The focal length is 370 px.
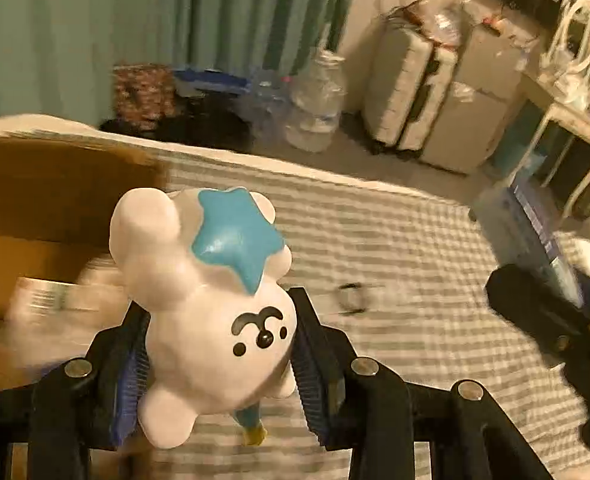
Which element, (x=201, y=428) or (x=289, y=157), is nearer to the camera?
(x=201, y=428)

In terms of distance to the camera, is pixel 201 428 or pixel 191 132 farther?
pixel 191 132

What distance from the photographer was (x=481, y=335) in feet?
1.356

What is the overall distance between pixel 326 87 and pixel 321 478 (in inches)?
54.21

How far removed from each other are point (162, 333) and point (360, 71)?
197.4 cm

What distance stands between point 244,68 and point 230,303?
1988 millimetres

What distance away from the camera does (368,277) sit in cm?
42.4

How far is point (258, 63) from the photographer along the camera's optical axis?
181.6 cm

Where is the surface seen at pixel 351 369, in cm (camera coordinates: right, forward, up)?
(1.4, 8.4, -3.1)

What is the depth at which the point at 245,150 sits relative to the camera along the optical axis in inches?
55.72

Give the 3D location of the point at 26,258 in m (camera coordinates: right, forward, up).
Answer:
(-0.261, 0.292, -0.025)

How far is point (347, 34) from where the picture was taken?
165.9 cm

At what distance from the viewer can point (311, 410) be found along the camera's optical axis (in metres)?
0.084

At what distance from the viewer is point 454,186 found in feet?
5.871

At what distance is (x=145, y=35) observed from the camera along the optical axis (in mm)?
1337

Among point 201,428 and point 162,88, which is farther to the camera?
point 162,88

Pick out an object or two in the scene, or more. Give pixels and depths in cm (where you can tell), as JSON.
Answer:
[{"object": "small black ring", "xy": [353, 298]}, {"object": "water jug", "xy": [317, 105]}, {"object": "checked cloth", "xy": [383, 225], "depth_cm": 48.1}]

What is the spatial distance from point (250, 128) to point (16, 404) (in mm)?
1535
